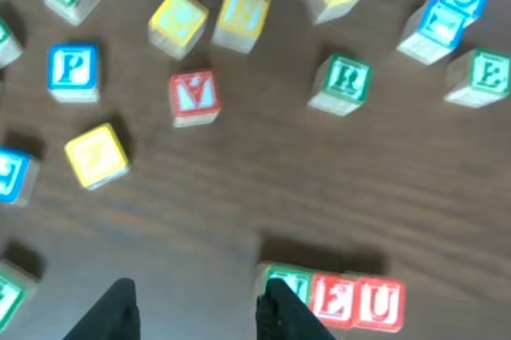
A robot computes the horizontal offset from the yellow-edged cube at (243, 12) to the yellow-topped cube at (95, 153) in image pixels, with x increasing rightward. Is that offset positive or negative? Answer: negative
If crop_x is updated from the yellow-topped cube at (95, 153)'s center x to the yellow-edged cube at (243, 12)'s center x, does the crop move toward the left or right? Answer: right
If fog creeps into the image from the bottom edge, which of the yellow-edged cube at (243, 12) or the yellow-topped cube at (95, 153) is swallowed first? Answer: the yellow-topped cube
